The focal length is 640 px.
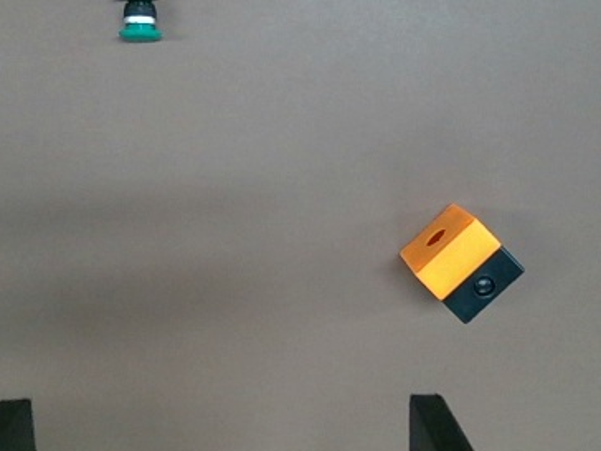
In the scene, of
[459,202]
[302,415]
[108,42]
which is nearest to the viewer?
[108,42]

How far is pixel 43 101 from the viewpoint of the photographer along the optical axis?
588 mm

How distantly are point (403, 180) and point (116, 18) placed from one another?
0.312 meters

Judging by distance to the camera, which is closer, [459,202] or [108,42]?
[108,42]

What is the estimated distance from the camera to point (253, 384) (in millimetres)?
662

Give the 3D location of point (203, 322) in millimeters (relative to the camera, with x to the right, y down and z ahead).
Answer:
(-97, 97, 645)

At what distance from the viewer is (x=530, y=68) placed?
603 mm

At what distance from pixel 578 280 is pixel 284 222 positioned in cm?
29.7

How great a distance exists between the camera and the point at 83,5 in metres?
0.570

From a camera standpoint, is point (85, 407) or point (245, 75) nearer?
point (245, 75)

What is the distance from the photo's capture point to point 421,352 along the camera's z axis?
0.662m

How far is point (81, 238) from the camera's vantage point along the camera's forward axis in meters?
0.619

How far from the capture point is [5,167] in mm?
600

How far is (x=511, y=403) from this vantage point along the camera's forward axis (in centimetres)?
67.9

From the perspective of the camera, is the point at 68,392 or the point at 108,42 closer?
the point at 108,42

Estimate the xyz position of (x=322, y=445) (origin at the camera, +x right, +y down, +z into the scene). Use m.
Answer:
(0.022, 0.226, 0.681)

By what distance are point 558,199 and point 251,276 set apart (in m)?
0.308

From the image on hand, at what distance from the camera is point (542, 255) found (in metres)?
0.644

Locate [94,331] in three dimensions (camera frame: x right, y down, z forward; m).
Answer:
(-0.207, 0.106, 0.641)

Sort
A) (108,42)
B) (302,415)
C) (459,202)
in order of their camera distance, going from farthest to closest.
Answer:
(302,415), (459,202), (108,42)

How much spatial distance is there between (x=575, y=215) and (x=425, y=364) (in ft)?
0.683

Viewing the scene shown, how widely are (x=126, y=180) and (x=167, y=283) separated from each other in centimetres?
10.9

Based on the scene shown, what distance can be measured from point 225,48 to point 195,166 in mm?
115
